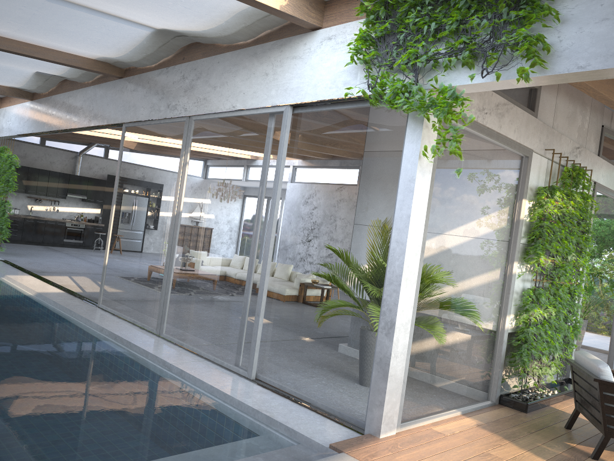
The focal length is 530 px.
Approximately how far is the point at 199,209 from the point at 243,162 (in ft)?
2.97

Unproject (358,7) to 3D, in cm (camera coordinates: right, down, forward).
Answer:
(42, -182, 434)

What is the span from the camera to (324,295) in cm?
477

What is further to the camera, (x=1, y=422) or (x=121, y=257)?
(x=121, y=257)

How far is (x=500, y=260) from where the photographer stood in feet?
17.5

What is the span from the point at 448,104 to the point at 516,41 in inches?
23.5

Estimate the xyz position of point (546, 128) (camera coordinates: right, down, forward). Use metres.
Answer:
(2.55, -1.09, 5.66)

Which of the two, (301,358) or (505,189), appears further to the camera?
(505,189)

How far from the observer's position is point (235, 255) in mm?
5608

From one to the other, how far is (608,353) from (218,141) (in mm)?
6659

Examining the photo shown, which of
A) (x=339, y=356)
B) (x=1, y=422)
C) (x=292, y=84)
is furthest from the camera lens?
(x=292, y=84)

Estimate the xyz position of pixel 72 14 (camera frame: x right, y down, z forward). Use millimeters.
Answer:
(-2606, -2393, 5904)

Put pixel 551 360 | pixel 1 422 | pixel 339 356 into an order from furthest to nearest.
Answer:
pixel 551 360, pixel 339 356, pixel 1 422

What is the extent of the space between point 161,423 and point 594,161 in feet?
19.5

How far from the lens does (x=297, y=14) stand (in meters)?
4.80

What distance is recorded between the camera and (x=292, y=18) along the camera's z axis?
4.84 metres

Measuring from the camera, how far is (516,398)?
546 centimetres

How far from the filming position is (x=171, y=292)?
6437 mm

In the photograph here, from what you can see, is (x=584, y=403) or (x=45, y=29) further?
(x=45, y=29)

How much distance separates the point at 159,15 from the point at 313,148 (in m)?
2.07

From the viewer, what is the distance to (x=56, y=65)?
8263 millimetres

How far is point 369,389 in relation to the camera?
432 centimetres

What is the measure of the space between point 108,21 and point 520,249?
5239 mm
